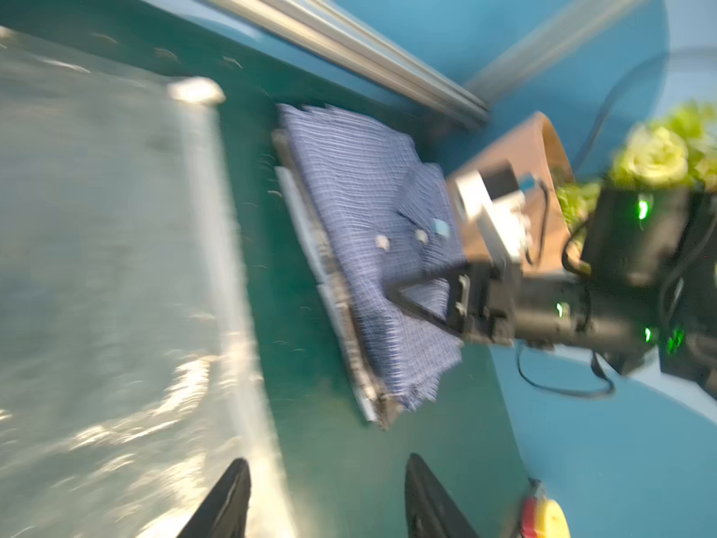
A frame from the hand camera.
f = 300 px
Estimate depth: pixel 258,305. In centimeters, please.
25.7

Depth ordering question: pixel 546,18 in front of pixel 111,438 relative to the camera? Reply YES or NO.
NO.

What is the distance between the camera and pixel 685,25? In centimeters, please.
39.8

What's the depth to pixel 660,398? In centimeters, please.
49.3

Compare the depth of pixel 464,497 and pixel 426,393; which is closer to the camera?
pixel 426,393

Pixel 258,305 to pixel 660,398, how far? In centimeters, please.
60.2

How far is pixel 111,438 away from pixel 546,18? In centimeters, please.
63.2

